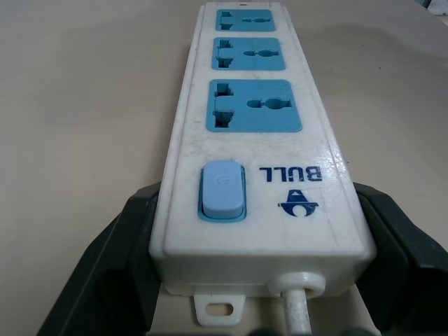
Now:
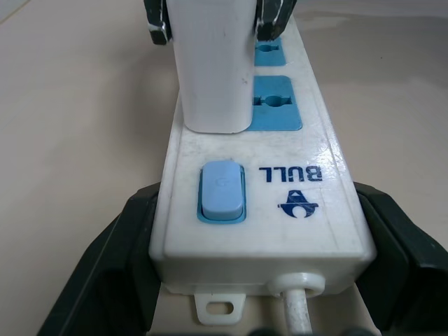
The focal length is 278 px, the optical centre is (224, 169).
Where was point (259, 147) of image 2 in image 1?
[260, 149]
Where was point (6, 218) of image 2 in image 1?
[5, 218]
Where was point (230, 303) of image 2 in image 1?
[230, 304]
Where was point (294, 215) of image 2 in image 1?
[294, 214]
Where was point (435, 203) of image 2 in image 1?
[432, 207]
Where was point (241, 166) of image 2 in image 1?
[241, 166]
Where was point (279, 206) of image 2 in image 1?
[279, 205]
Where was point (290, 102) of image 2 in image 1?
[290, 105]
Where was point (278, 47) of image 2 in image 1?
[277, 53]
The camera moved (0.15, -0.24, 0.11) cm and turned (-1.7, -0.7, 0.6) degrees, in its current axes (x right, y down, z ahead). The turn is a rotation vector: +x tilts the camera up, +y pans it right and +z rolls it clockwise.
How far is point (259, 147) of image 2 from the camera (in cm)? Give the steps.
Match in image 1: (260, 149)
Lens distortion: small
With the camera's turn undone = (260, 149) rotated by (1.7, 0.7, -0.6) degrees = (263, 140)
Disparity in y = 140 - 147 = -7 px, too small to triangulate
Depth ≈ 8.8 cm
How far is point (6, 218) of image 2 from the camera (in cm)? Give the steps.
Match in image 1: (5, 218)
Lens distortion: small
With the camera's turn undone = (5, 218) rotated by (1.7, 0.7, -0.6) degrees = (12, 211)
Disparity in y = 211 - 218 = -7 px, too small to triangulate
Depth ≈ 10.8 cm
